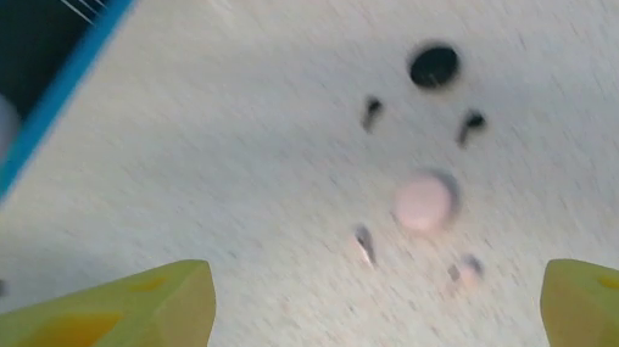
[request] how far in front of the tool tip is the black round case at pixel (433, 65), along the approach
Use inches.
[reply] 13.8 in
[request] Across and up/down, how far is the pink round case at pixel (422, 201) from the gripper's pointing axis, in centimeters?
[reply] 3.9 cm right, then 16.1 cm down
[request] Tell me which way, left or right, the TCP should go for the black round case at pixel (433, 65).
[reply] Right
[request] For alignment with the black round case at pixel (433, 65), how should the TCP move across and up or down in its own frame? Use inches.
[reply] 2.2 in right, then 3.5 in down
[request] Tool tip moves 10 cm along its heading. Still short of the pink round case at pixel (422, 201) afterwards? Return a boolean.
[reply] True
